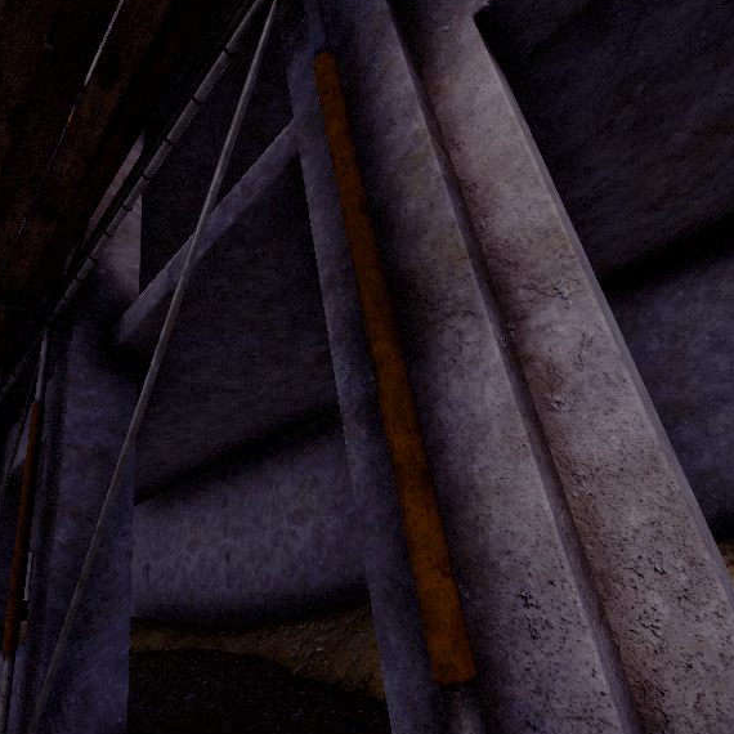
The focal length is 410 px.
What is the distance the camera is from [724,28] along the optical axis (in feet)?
7.67

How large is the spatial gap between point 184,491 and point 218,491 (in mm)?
1634

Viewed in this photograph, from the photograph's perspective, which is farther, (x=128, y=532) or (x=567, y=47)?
(x=128, y=532)

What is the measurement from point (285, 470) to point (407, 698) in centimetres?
721

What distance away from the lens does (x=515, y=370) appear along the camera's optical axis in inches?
45.8

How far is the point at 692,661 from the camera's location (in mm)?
853

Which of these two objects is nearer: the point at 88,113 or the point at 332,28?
the point at 332,28

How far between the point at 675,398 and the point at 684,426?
294 mm

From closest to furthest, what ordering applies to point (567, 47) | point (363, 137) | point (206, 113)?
point (363, 137) → point (567, 47) → point (206, 113)

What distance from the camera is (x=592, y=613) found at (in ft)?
2.97

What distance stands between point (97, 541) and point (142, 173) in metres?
2.43

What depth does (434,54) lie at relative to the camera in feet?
5.65

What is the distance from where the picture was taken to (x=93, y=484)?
373 centimetres

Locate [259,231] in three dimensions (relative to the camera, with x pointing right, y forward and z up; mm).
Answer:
(-793, 3074, 995)

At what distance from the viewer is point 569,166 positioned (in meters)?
3.04

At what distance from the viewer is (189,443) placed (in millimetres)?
7525

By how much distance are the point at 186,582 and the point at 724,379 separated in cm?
1081

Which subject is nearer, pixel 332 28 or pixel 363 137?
pixel 363 137

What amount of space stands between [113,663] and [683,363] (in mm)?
5953

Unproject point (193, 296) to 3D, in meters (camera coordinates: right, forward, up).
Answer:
(-1.52, 3.64, 0.61)

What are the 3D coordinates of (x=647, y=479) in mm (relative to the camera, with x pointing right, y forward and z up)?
(664, 969, -269)

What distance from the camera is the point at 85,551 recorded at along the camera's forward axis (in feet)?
11.4

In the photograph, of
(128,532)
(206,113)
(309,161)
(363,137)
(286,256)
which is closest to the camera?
(363,137)
